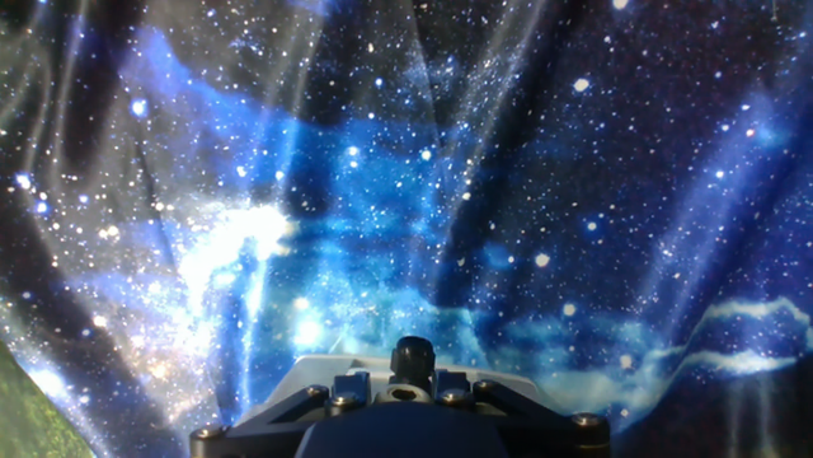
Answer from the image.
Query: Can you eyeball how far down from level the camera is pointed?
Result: 81 deg.
